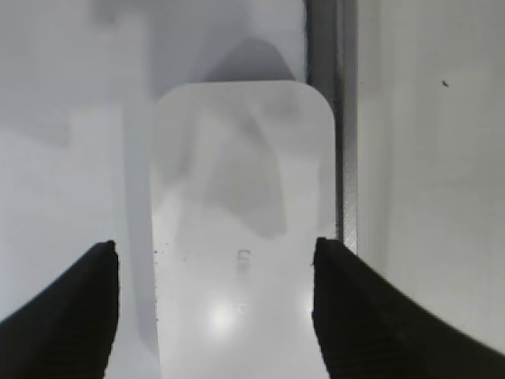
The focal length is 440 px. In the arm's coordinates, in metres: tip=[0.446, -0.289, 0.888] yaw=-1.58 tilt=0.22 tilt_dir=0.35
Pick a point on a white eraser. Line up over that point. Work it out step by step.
White eraser: pixel (243, 237)
Going straight down, the gripper lands at: (218, 236)
Offset right in the picture ≈ 0.008 m
Offset up in the picture ≈ -0.001 m
Picture right, in the arm's axes = (cos(yaw), sin(yaw)) = (cos(-1.58), sin(-1.58)) = (-0.009, -1.000)
Picture up, in the arm's axes = (-sin(yaw), cos(yaw)) = (1.000, -0.009)
Move = offset right * picture right + offset up * picture up = 0.008 * (-0.009, -1.000) + (-0.001) * (1.000, -0.009) = (-0.001, -0.008) m
Goal = tip + move = (0.446, -0.289) + (-0.001, -0.008) = (0.445, -0.297) m
Distance to move = sqrt((-0.001)^2 + (-0.008)^2) = 0.008 m
Already lined up (within 0.02 m)? 0.008 < 0.02, so yes
